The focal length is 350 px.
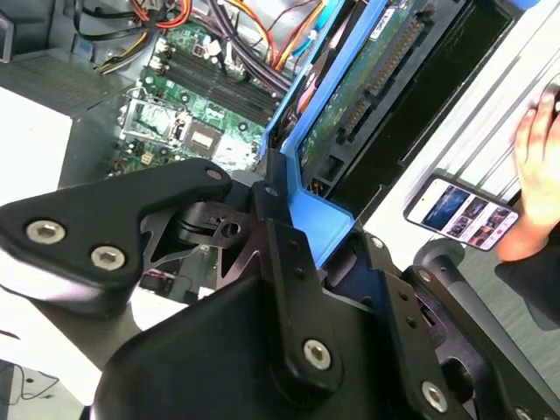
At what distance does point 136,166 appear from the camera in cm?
44.7

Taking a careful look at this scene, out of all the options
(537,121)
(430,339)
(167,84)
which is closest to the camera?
(430,339)

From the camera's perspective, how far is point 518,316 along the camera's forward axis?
1839 mm

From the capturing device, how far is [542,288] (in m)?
0.579

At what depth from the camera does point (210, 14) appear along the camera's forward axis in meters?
0.362

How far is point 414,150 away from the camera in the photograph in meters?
0.126

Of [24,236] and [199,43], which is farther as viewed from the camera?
[199,43]

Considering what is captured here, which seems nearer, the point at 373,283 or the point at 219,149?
the point at 373,283

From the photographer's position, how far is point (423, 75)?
0.116m

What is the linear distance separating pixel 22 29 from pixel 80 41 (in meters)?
0.056

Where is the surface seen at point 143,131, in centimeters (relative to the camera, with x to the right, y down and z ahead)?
(-16.7, -9.3, 42.3)

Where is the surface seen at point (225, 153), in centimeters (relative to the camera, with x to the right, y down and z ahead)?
(-6.8, -6.9, 44.0)

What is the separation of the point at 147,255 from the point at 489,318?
1.707 feet

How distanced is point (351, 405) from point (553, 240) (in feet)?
2.104

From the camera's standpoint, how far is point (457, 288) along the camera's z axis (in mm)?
494

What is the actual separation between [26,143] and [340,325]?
0.311 m

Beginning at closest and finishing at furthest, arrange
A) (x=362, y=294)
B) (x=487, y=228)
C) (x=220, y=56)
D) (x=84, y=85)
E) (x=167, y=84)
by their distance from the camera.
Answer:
(x=362, y=294) → (x=84, y=85) → (x=220, y=56) → (x=167, y=84) → (x=487, y=228)

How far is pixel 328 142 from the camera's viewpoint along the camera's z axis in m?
0.131

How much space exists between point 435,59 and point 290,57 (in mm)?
248

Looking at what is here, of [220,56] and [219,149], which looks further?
[219,149]

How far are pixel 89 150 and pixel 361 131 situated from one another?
31.1 centimetres

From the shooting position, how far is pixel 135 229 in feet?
0.247

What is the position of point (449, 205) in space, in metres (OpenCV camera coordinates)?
(0.242, -0.004, 0.490)
